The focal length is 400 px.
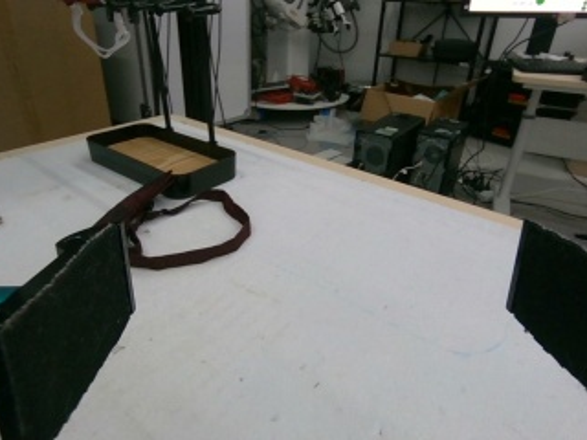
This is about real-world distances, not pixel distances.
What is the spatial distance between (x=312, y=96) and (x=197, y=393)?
111.73 inches

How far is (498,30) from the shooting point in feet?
8.70

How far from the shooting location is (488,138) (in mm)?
2627

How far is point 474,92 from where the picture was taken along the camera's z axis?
2.59 m

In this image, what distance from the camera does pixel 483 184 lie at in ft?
6.45

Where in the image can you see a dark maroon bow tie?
[182, 228]

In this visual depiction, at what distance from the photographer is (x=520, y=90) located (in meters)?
2.42

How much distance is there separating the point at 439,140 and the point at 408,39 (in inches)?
69.50

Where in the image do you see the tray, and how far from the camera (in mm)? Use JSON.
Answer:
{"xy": [204, 169], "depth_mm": 440}

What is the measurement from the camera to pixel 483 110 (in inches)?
101.51

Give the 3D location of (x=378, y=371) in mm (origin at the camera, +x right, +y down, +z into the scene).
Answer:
(52, 93, 247)

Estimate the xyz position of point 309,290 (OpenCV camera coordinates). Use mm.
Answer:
(12, 55, 310)

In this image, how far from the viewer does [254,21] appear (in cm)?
261.9

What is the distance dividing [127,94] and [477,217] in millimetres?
2209

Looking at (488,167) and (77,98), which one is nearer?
(77,98)

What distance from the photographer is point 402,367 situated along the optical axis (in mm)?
251

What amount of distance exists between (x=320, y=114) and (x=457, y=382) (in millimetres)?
2809

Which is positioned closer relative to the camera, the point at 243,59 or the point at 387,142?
the point at 387,142

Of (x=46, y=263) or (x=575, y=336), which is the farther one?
(x=46, y=263)
